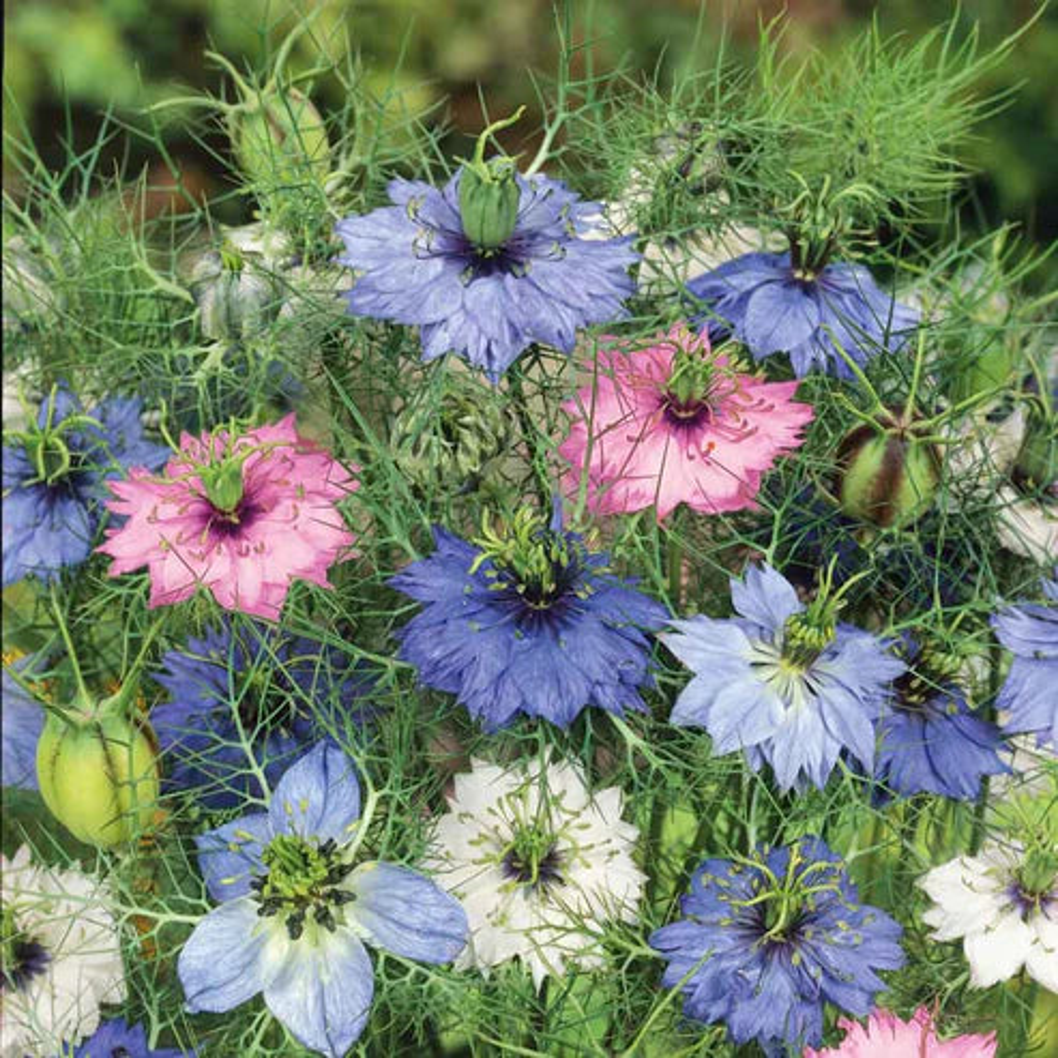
How far should the jaws open to grab the green seed pod at x=99, y=775? Answer in cm. Round it. Write numbers in words.

Two centimetres.

Does the flower with green center at x=784, y=681 measure less than 1.5 centimetres from side to side? Write 1 for yes and 0 for no.

0

Determine the length of the dark blue flower at x=492, y=280. Answer in cm. Round it. Write numbers in words.

Four centimetres.

What's the spatial distance between the green seed pod at x=99, y=775 and the dark blue flower at x=492, y=280? Answer in cm. Round it. Write numbers in words.

Ten centimetres.

Report the longest visible dimension of the pink nigella flower at x=234, y=518. Answer in cm. Round it. Write numbers in words.

Four centimetres.

How wide do my fingers need to spread to hold the white nigella flower at x=535, y=865? Answer in cm. Round it. Write numbers in words.

Four centimetres.

What's the range from the camera to the white nigella flower at x=535, y=865? Answer in cm. Round it. Write numbers in words.

Thirty-nine centimetres.

